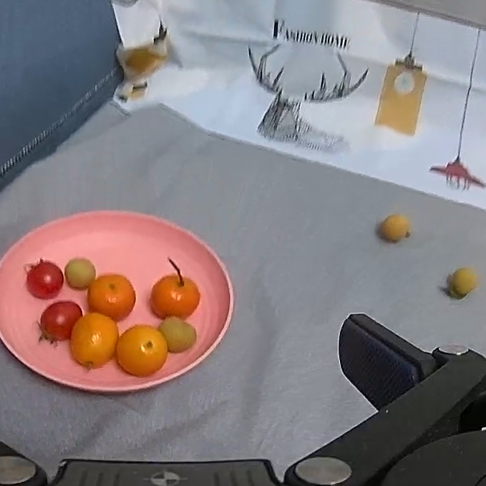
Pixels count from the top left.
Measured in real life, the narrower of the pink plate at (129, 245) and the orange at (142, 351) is the orange.
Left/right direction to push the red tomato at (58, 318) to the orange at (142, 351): right.
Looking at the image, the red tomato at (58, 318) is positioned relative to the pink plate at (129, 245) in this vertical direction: down.
